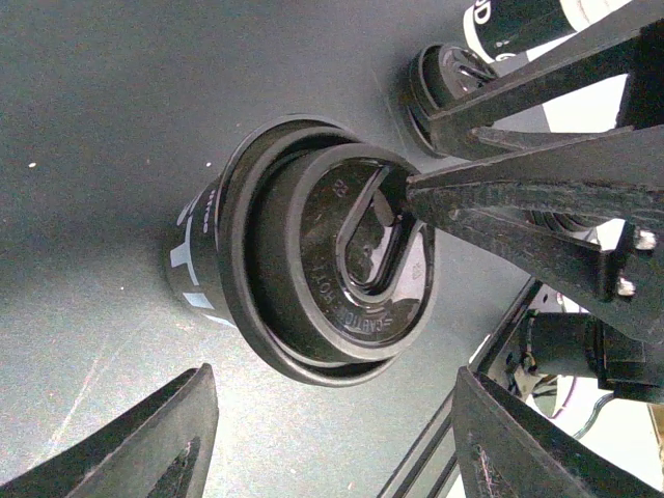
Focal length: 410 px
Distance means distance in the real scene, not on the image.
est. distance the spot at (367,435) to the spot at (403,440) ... 3.8 cm
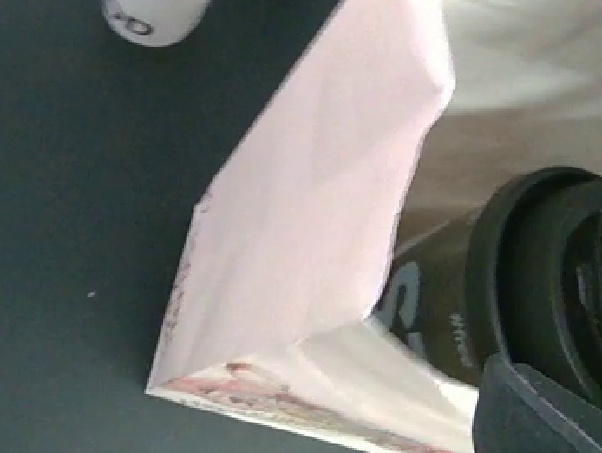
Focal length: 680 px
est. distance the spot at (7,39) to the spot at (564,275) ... 34.9 cm
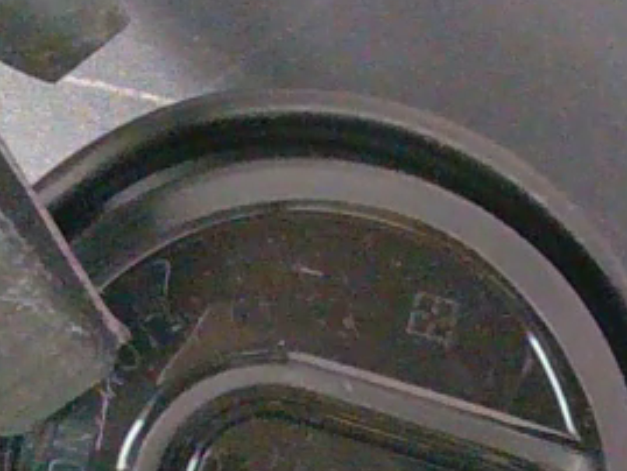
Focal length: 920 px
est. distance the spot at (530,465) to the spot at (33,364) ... 5.3 cm
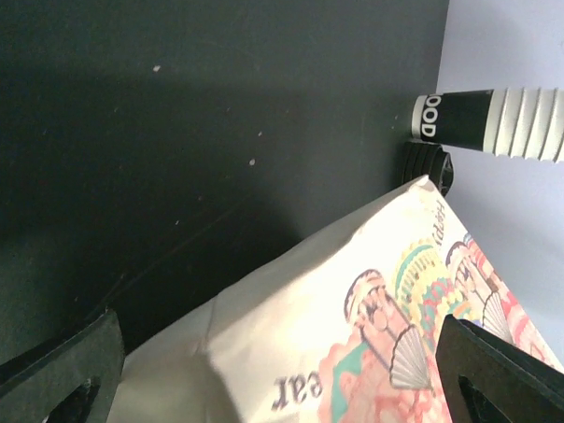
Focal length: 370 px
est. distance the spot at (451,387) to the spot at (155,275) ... 12.5 cm
